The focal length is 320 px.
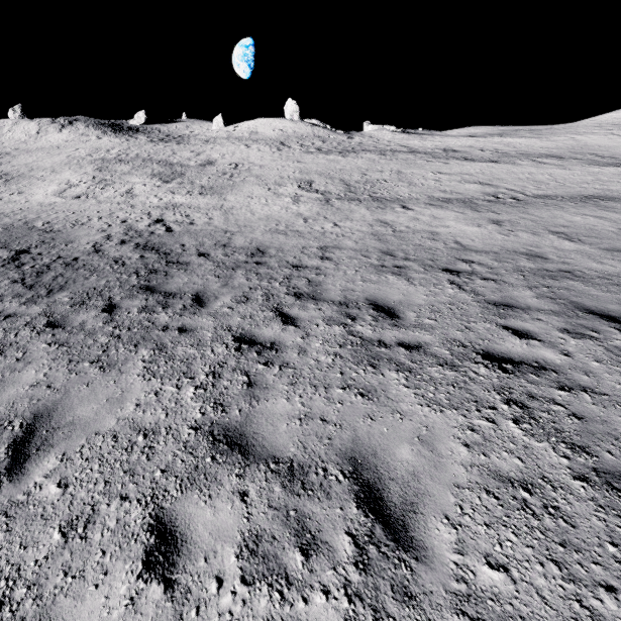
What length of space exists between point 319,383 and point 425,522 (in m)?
2.14

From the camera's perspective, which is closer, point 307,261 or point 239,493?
point 239,493

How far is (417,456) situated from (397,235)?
9782 millimetres

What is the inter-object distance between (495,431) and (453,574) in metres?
1.67

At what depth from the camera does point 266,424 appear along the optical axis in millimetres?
3971

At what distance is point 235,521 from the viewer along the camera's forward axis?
9.75 ft

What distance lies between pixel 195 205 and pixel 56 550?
18.6 m

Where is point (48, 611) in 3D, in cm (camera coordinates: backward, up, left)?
(-246, -226, 197)

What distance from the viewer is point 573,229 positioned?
11.4 m

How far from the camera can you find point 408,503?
3.02 metres

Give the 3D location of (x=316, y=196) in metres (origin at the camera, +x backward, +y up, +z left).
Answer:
(-19.10, 6.77, -0.36)

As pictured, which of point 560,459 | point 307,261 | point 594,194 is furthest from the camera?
point 594,194

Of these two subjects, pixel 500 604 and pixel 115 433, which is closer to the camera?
pixel 500 604

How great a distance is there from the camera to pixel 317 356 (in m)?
5.20

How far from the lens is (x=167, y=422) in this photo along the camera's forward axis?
408 centimetres

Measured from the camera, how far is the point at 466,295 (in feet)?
23.1

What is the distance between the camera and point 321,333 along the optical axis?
231 inches

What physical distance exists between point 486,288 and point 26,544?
8316 mm

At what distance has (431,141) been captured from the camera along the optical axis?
38.6 meters

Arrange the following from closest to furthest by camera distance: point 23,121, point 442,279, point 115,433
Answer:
point 115,433 → point 442,279 → point 23,121

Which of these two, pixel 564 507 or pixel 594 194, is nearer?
pixel 564 507

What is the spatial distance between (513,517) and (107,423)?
4.55 m

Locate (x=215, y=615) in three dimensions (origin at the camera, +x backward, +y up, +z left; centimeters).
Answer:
(-239, -223, 70)
